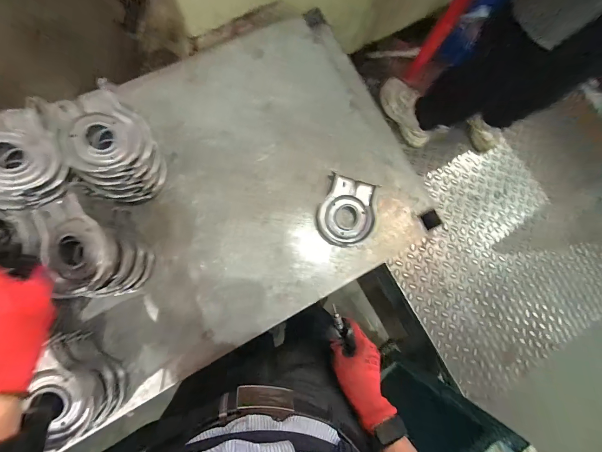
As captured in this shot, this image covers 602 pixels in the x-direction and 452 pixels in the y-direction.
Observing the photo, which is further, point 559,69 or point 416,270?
point 416,270

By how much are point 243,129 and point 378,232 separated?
31.4 centimetres

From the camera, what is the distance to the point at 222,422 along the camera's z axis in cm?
32.5

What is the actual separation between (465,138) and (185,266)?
102.0 centimetres

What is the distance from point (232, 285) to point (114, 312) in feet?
0.615

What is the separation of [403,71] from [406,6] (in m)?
0.187

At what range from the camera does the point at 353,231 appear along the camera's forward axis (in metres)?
0.513

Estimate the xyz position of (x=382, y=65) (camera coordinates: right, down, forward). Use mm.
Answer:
(297, -586, 1043)

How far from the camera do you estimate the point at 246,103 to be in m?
0.533

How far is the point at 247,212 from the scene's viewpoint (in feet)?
1.673

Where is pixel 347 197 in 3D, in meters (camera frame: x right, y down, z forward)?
(0.085, -0.052, 0.524)

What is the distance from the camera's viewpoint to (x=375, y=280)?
128.7 centimetres

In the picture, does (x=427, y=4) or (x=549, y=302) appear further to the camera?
(x=549, y=302)

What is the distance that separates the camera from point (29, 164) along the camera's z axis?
1.248 feet

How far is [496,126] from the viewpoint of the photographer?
0.949 meters

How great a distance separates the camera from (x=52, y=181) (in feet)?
1.248

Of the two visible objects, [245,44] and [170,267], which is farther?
[245,44]

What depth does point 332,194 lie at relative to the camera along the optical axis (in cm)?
51.2

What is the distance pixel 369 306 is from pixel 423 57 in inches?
39.01

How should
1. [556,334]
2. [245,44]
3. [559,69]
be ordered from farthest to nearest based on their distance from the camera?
[556,334] → [559,69] → [245,44]

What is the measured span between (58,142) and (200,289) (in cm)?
28.7

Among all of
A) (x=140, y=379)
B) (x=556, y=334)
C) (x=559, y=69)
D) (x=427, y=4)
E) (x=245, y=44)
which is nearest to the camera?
(x=140, y=379)

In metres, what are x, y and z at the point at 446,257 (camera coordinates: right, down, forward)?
(0.518, 0.114, 1.016)
